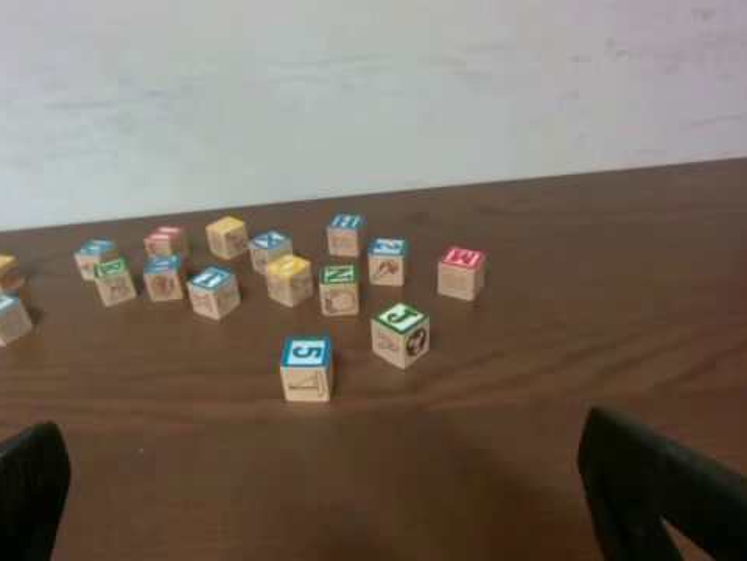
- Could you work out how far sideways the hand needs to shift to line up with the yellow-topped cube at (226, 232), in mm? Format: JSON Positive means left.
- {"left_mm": 87}
